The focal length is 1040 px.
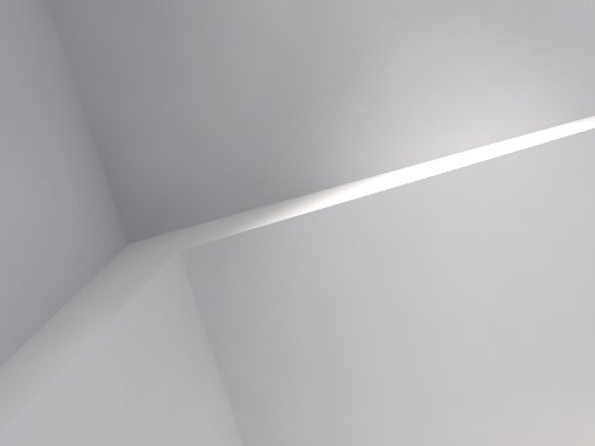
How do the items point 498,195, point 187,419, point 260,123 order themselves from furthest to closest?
point 260,123, point 498,195, point 187,419

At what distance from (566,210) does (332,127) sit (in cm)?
65

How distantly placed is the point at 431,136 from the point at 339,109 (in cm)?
26

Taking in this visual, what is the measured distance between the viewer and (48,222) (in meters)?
2.48

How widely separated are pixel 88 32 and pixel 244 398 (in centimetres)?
109

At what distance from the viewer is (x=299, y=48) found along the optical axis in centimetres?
278

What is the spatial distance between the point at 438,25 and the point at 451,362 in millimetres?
881

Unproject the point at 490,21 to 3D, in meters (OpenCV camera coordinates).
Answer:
(0.50, -0.53, 2.70)

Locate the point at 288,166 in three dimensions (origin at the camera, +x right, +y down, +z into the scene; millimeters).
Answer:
(-26, -157, 2863)

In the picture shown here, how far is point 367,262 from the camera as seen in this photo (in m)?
2.67

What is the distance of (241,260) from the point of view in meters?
2.67

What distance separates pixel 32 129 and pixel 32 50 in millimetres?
250

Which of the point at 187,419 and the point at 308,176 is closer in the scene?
the point at 187,419

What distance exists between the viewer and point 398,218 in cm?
264

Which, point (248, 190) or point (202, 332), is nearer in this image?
point (202, 332)

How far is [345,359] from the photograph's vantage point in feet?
8.94

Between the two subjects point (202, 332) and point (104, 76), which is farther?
point (104, 76)

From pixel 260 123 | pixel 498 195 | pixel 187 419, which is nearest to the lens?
pixel 187 419

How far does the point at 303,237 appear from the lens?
2.66 meters

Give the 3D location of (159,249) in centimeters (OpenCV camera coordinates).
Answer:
(-37, 7, 276)

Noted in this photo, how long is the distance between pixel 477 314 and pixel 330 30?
0.84m

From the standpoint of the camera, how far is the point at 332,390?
274cm

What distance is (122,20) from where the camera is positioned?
2.82 metres
